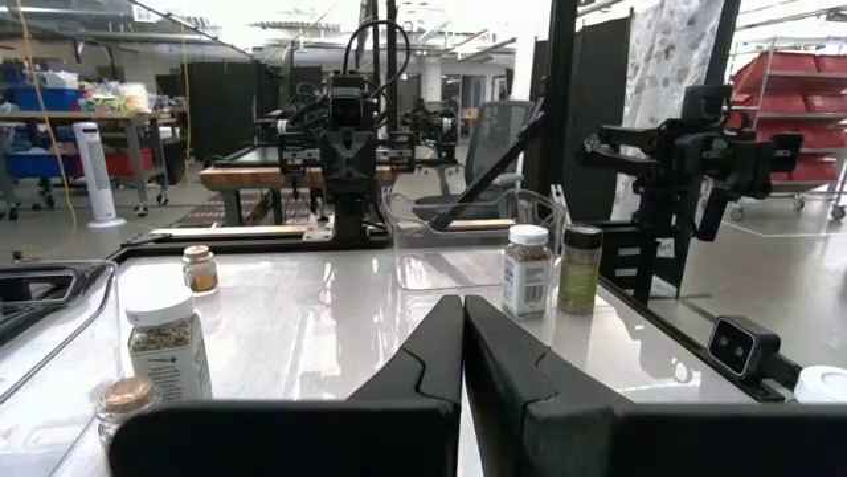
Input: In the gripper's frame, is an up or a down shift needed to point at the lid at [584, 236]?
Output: down
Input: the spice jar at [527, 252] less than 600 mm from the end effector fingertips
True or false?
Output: True
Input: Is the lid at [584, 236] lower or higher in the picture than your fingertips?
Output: Higher
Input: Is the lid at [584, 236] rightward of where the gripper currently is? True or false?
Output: True
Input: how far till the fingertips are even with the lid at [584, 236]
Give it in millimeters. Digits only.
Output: 394
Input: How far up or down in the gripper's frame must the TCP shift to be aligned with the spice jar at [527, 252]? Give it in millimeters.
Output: down 128
